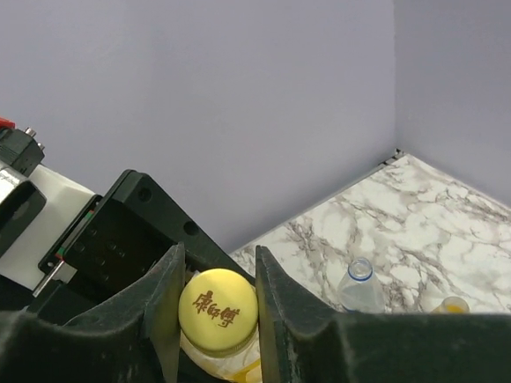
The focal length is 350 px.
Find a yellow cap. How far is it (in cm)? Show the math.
Position in the image: (218, 307)
Edges: (218, 268), (218, 356)
Span in pixels = 356 - 268 = 88 px
True span ≈ 2.8 cm
Distance = focal length * true span / span in pixels = 350 * 2.8 / 88 = 11.1 cm
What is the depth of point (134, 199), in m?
0.182
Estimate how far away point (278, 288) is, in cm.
9.6
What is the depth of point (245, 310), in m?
0.113
